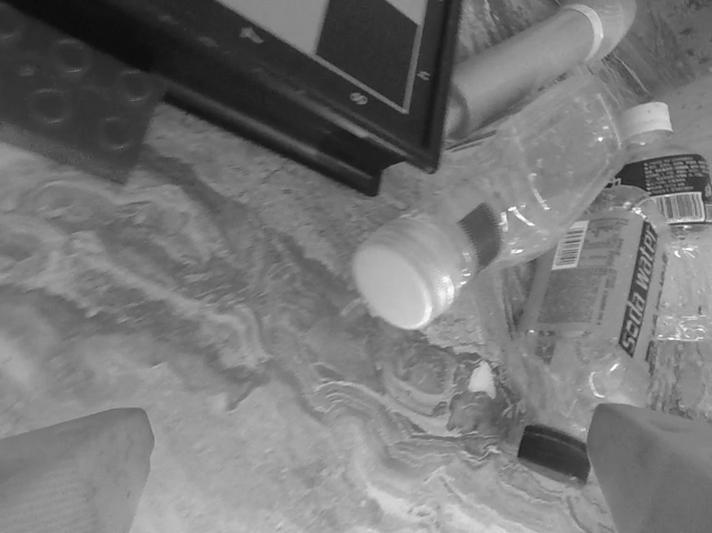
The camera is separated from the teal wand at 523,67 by 228 mm.
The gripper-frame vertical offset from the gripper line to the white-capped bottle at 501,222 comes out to 12 mm up.
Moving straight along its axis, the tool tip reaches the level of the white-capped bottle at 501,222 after 100 mm.
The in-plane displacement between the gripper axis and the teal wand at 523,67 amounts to 82 mm right and 69 mm up.
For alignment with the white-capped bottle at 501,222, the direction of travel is right.
